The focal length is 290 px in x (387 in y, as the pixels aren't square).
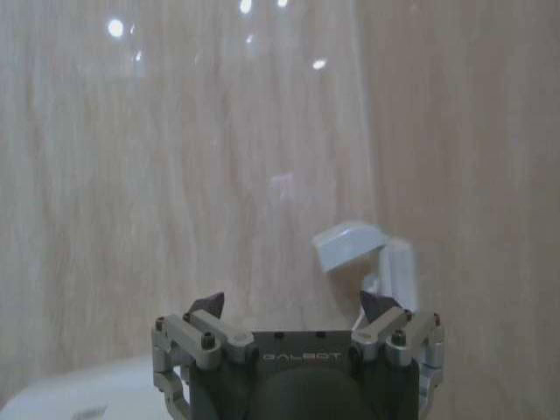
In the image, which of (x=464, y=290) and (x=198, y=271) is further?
(x=198, y=271)

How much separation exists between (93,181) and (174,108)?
0.205 meters

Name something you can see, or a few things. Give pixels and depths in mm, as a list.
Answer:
- white wall box [360,250]: 433 mm

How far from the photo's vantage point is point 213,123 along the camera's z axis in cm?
59.6

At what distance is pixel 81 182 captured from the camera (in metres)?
0.591

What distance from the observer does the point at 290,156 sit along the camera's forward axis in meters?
0.589

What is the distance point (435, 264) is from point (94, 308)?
0.641 meters

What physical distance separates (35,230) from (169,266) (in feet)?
0.937

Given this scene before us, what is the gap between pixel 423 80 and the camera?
0.438 meters

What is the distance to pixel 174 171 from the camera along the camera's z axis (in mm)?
592

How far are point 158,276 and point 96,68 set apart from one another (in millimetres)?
362

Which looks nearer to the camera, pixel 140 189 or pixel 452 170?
pixel 452 170

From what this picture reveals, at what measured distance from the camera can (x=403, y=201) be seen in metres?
0.546

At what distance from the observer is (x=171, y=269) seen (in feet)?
1.903

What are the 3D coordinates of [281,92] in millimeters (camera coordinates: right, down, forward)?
(0, -192, 599)

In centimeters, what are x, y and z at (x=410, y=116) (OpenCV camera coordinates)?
(22.5, -12.6, 49.1)

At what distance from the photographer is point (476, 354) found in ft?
1.194
